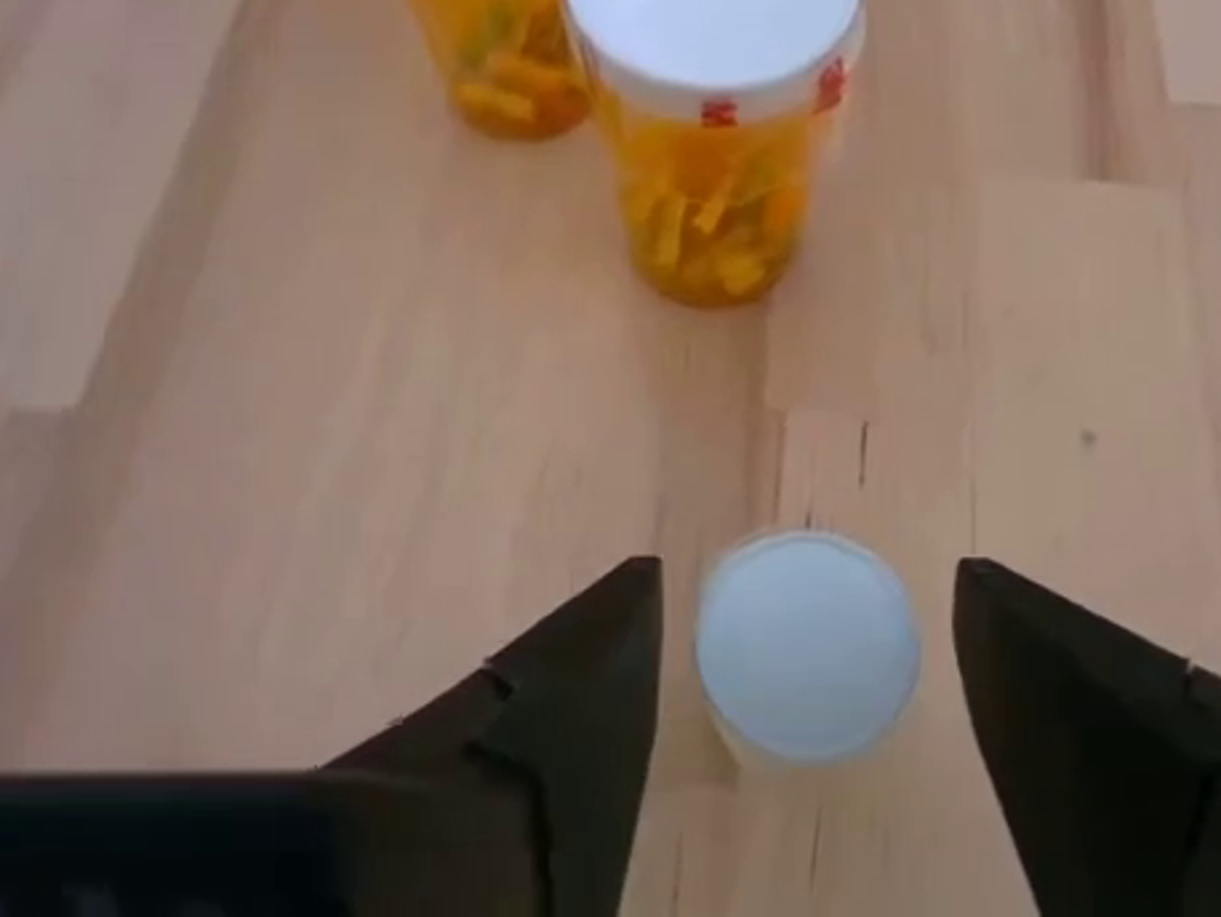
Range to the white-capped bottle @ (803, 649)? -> 9.9 centimeters
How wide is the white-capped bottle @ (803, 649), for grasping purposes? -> 2.6 centimeters
